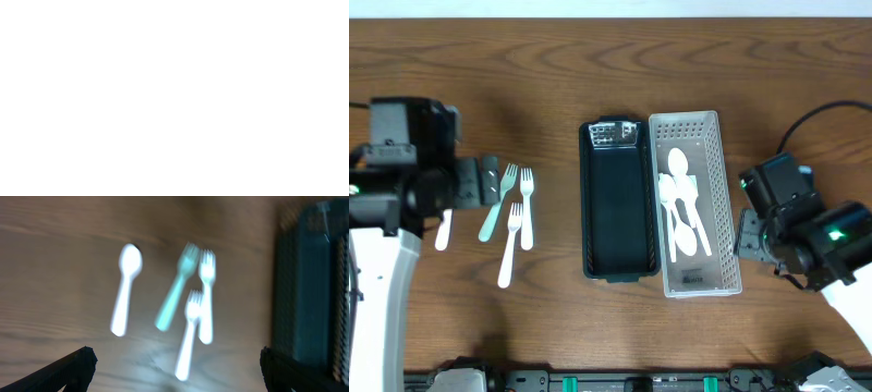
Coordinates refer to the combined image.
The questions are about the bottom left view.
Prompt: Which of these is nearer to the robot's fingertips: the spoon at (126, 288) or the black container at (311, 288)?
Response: spoon

